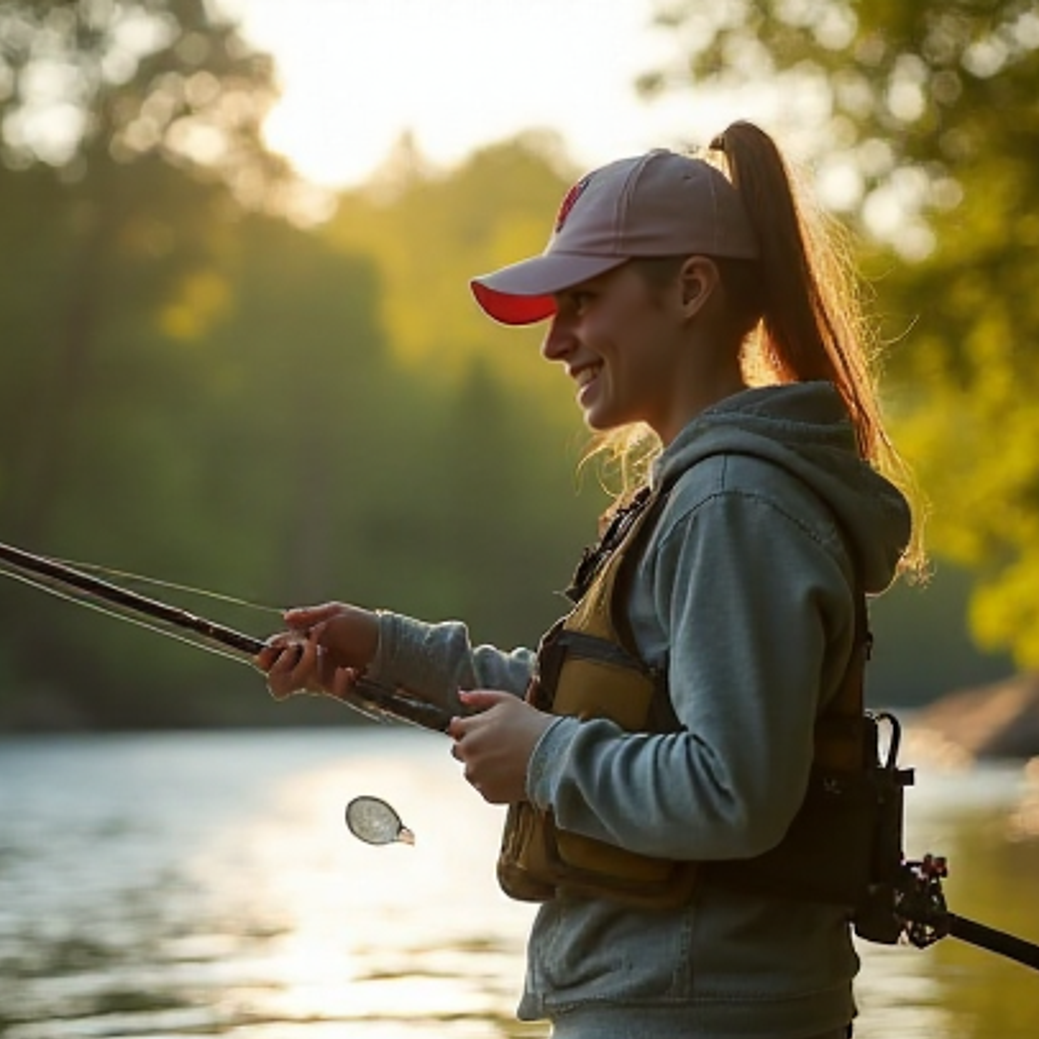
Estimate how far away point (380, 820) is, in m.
2.846
